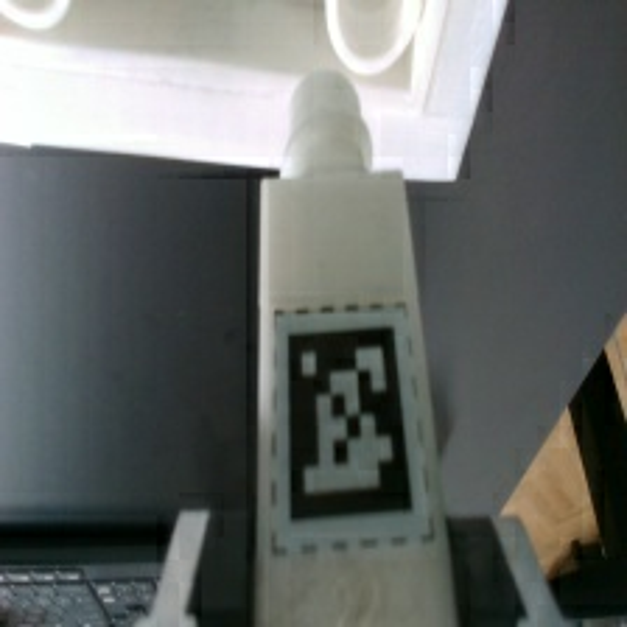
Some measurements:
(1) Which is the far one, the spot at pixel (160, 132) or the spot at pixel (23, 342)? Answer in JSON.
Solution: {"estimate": "spot at pixel (23, 342)"}
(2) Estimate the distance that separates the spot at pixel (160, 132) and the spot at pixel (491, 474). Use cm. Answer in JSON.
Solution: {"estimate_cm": 33.8}
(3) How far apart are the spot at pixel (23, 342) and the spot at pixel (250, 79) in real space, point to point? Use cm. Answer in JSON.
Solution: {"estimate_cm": 20.1}
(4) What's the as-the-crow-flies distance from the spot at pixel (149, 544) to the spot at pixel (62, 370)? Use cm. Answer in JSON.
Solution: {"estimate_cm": 16.0}
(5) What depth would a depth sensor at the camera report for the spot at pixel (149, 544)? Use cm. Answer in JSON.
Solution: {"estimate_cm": 41.3}
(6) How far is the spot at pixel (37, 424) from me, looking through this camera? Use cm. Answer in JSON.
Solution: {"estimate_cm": 31.8}
